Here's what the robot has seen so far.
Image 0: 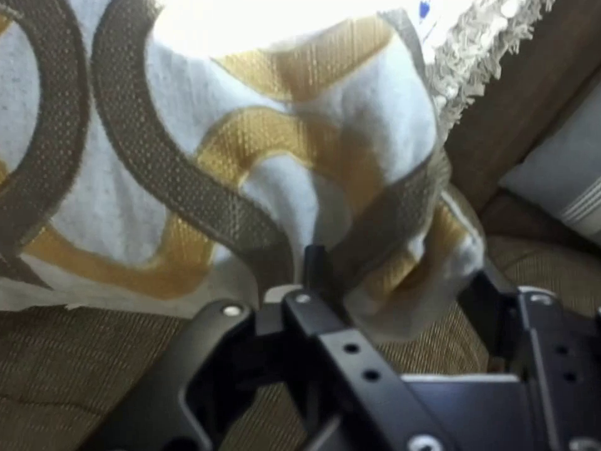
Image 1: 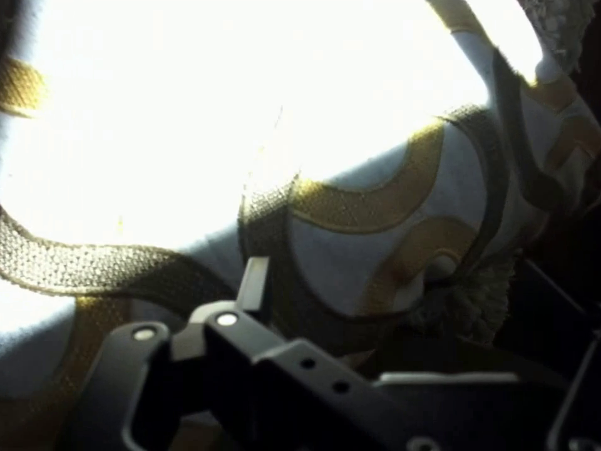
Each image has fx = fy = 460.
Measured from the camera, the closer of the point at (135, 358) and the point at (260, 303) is the point at (135, 358).
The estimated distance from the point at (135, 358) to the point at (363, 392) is 2 inches.
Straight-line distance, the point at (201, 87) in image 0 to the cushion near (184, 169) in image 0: 1 inch.
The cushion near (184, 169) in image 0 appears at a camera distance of 6 inches.
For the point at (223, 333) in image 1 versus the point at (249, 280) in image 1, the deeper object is the point at (249, 280) in image 1.
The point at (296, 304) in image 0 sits 5 inches from the camera.
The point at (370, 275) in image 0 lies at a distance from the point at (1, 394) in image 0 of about 13 inches.
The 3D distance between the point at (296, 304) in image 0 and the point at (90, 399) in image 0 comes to 11 inches.
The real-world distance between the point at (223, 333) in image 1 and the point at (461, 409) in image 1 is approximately 2 inches.
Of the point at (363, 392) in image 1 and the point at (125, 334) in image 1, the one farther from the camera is the point at (125, 334) in image 1.
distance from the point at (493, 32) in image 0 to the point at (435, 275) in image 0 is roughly 16 inches
